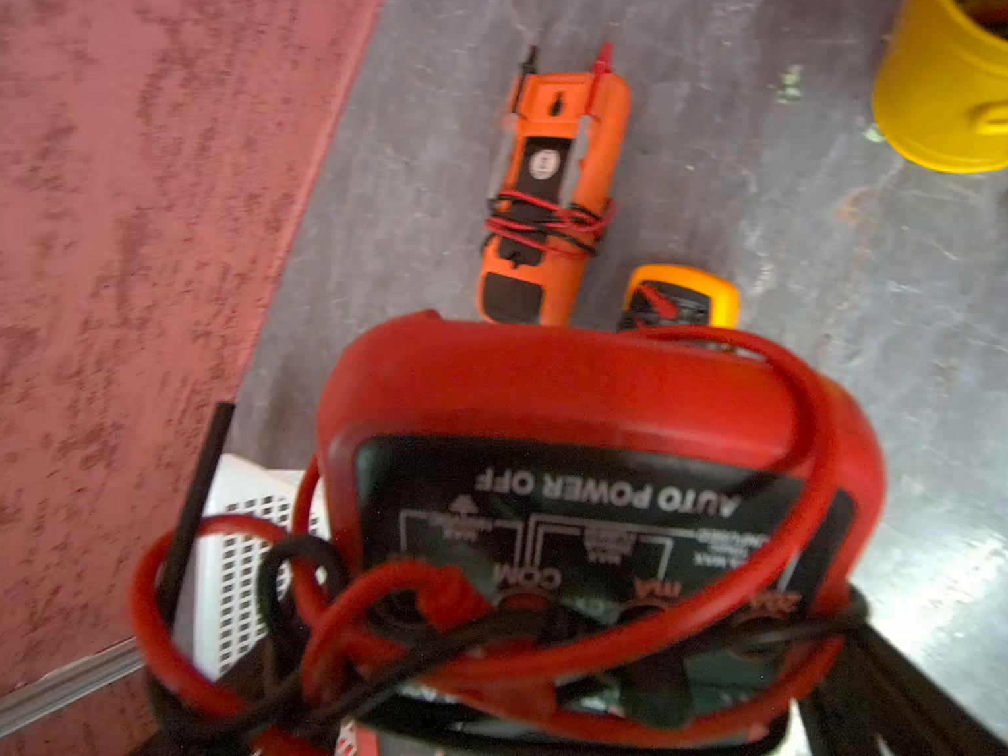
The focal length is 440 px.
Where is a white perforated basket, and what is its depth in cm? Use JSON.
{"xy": [219, 619], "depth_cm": 39.6}
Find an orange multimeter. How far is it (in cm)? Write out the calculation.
Location: (571, 109)
Endpoints: (491, 172), (609, 192)
Apparent size = sqrt((609 - 491)^2 + (192 - 172)^2) = 120 px
Actual size ≈ 8.5 cm
Depth = focal length * actual size / apparent size = 440 * 8.5 / 120 = 31.2 cm
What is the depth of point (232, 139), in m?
0.426
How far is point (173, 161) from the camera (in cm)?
40.3
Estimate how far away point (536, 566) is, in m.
0.068
